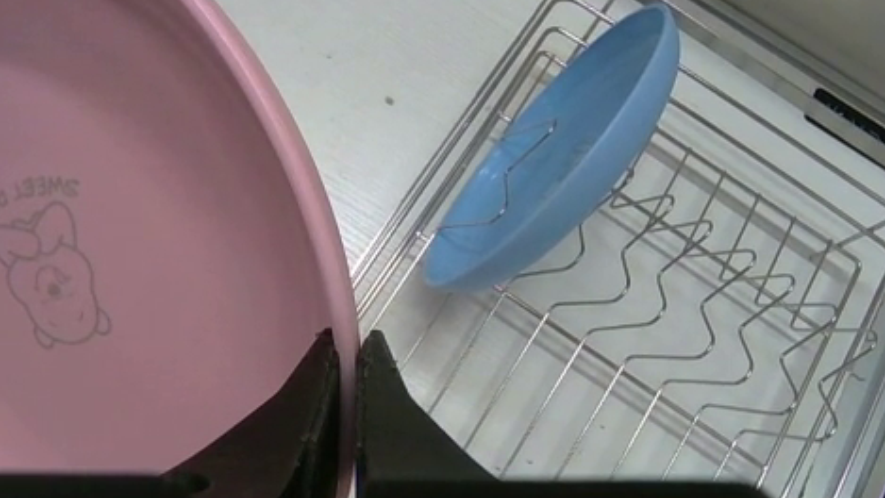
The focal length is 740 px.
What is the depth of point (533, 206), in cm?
40.5
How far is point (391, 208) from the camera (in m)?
0.515
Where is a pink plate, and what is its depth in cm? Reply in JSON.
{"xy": [65, 253], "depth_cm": 18.8}
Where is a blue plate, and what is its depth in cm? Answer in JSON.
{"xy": [538, 174], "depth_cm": 42.1}
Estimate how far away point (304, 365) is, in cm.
12.1
